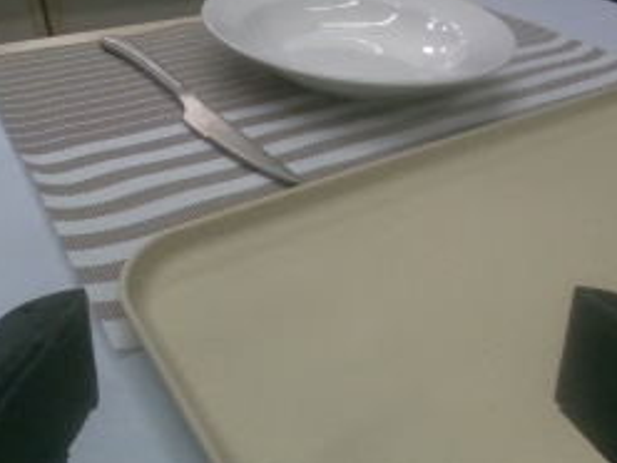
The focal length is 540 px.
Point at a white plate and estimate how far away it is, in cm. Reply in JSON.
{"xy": [366, 38], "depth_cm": 40.6}
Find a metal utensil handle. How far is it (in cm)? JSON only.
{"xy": [118, 46], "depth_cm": 38.7}
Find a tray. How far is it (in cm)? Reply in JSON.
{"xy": [349, 309], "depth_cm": 21.3}
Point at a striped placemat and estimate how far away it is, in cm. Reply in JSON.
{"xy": [133, 177], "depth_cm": 27.3}
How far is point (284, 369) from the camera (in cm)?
19.2
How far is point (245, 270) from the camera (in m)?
0.23
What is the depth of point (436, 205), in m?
0.27
